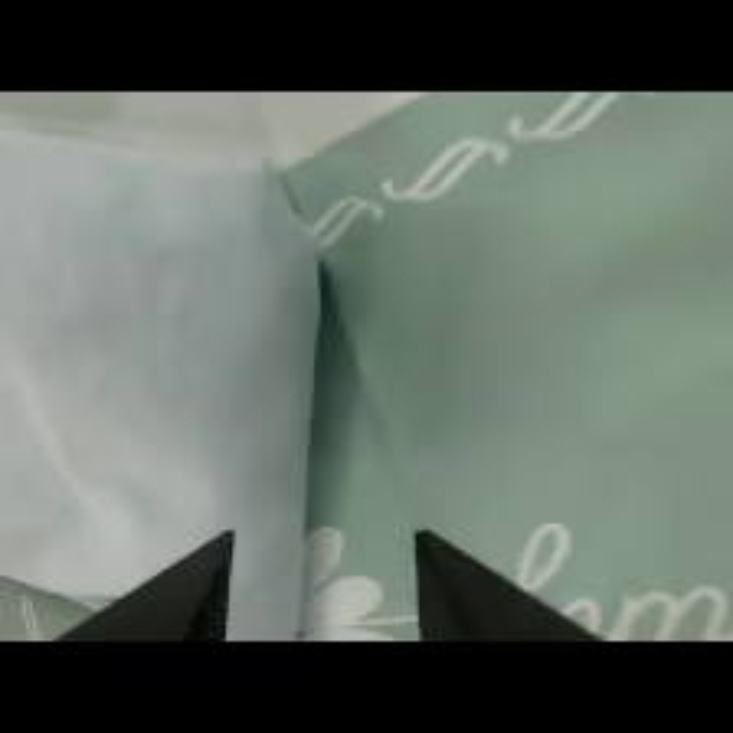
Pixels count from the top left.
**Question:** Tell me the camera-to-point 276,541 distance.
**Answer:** ~23.8 cm

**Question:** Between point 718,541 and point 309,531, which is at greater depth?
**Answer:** Point 309,531

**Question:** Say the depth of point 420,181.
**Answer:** ~18.9 cm

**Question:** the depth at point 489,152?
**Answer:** ~17.7 cm

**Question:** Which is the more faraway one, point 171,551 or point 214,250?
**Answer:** Point 171,551

